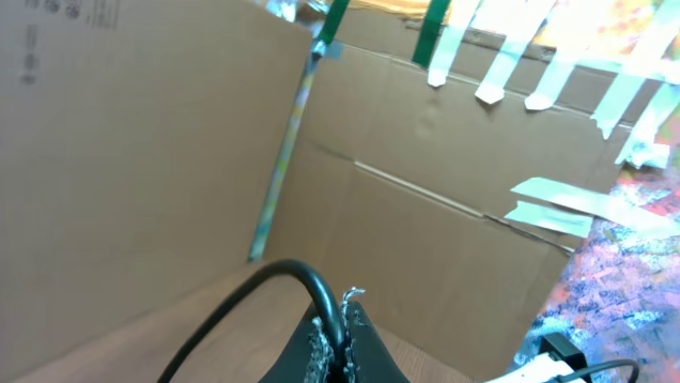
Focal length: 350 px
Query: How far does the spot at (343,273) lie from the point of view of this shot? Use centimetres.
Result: 108.1
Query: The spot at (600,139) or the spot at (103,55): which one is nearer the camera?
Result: spot at (103,55)
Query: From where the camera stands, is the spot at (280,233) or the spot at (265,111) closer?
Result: spot at (265,111)
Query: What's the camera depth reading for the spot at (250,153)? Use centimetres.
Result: 94.2
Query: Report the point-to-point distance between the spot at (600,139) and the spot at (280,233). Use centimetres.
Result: 91.1
